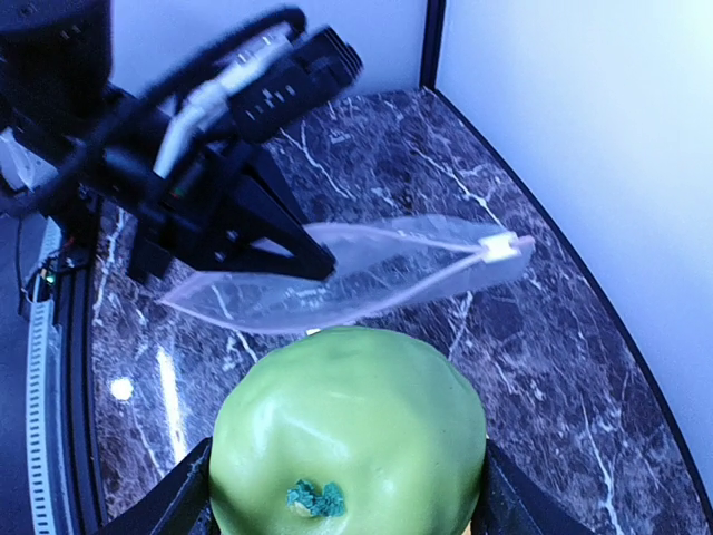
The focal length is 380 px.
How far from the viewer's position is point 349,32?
2.197ft

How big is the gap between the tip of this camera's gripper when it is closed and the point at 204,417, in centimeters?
36.3

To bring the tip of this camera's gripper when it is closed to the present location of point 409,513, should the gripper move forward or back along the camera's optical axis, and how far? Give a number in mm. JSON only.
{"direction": "back", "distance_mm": 30}

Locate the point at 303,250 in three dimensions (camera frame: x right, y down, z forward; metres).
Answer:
(-0.022, -0.010, 0.201)

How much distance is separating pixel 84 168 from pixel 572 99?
583 mm

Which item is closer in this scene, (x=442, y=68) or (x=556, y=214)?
(x=556, y=214)

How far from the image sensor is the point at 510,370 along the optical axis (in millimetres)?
422

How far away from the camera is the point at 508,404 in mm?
400

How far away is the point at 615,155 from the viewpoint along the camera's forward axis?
412mm

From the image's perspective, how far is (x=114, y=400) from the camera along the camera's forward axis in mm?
400

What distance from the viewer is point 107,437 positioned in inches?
14.66

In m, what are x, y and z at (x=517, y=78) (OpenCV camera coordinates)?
(0.290, -0.321, 0.548)

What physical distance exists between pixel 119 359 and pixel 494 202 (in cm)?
59.7

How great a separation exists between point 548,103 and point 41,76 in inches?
24.33

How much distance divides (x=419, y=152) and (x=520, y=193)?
0.623ft

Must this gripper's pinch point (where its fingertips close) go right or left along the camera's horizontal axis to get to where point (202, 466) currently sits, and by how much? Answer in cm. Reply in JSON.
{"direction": "left", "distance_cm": 3.5}

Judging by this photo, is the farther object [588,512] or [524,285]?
[524,285]

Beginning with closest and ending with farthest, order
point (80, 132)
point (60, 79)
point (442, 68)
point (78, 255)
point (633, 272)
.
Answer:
point (60, 79)
point (80, 132)
point (633, 272)
point (78, 255)
point (442, 68)

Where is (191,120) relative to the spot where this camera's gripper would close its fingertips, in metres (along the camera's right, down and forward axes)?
(-0.063, -0.111, 0.044)

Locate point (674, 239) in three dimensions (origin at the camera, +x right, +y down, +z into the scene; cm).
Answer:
(40.7, -3.6, 35.1)

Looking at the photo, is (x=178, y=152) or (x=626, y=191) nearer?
(x=178, y=152)

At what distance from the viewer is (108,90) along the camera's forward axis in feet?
0.499

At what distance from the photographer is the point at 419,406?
0.074 metres

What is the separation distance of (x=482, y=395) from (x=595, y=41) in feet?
1.578

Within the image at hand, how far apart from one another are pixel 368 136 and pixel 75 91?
590 millimetres

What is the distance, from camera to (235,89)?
0.128m

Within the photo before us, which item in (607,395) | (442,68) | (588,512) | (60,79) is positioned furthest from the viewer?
(442,68)
